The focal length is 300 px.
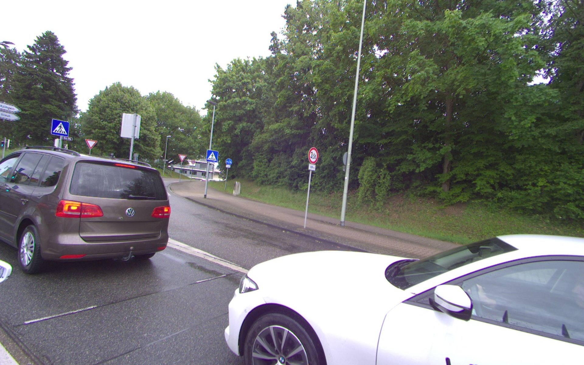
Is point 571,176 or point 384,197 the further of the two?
point 384,197

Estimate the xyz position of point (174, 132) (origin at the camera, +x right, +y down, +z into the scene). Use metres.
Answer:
(-28.17, -13.23, 71.12)

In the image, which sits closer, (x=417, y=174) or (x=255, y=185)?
(x=417, y=174)

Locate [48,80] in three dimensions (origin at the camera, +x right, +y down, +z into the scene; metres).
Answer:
(-38.47, -16.66, 47.12)

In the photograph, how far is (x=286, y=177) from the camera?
25290 mm

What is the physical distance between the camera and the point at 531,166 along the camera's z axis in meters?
13.5

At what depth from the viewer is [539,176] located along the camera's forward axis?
13174 millimetres

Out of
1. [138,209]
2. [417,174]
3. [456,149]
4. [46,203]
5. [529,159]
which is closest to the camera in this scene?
[46,203]

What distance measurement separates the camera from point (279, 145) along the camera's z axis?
28.4 m

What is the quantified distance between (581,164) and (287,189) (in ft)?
55.0

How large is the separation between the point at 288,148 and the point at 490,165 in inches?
651

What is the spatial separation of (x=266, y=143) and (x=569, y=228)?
21.3 meters

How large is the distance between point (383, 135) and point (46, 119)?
5367 centimetres

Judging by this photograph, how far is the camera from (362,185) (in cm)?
1813

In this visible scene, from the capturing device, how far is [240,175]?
127 feet

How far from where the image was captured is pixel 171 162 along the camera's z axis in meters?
79.2

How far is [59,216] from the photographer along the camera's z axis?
20.4 ft

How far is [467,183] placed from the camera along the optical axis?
15.8m

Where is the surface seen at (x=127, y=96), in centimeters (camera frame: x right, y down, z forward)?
(-2885, -1572, 5222)

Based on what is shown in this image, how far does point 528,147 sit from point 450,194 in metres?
3.81

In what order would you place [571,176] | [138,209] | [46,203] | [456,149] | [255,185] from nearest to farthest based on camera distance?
[46,203], [138,209], [571,176], [456,149], [255,185]

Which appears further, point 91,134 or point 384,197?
point 91,134

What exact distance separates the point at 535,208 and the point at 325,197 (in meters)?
11.2
